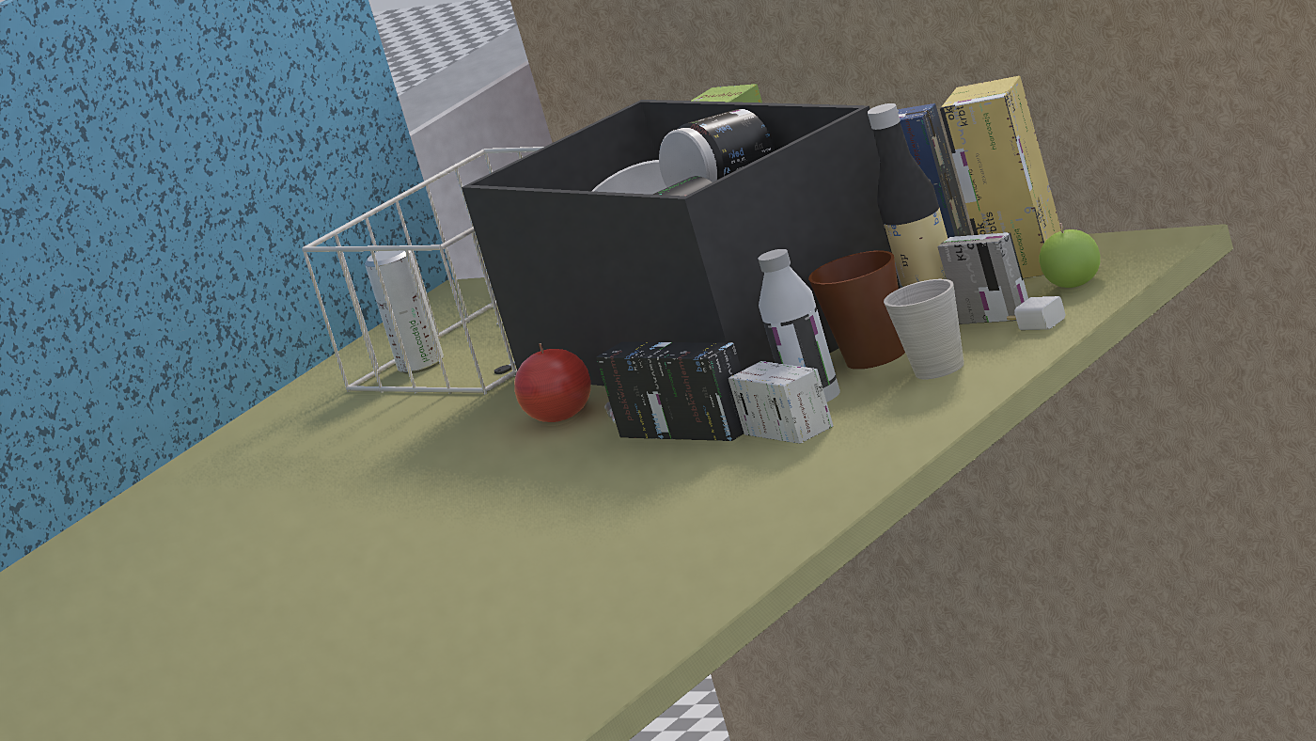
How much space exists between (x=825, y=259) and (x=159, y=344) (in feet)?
2.566

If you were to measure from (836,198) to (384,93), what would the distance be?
0.806 metres

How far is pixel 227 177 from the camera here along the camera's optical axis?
5.400 metres

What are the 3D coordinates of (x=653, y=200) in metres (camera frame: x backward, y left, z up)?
(-4.919, 0.004, 0.172)

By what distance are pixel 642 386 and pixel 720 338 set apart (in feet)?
0.340

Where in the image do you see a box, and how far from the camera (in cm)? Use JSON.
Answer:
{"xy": [672, 389], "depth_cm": 485.3}

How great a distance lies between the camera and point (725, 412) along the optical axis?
481.6cm

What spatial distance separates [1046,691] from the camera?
580.3 centimetres

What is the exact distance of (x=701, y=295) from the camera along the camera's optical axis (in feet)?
16.149

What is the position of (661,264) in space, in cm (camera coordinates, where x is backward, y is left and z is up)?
(-495.4, -0.3, 10.8)

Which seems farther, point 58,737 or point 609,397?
point 609,397

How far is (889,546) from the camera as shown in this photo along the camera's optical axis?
5.850 metres

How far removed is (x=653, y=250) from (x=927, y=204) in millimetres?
283

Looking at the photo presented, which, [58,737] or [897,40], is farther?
[897,40]

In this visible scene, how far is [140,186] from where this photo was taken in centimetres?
528.8

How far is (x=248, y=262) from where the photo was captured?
17.785 feet

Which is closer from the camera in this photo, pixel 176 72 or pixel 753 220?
pixel 753 220

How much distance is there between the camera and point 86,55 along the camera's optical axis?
523.2 cm
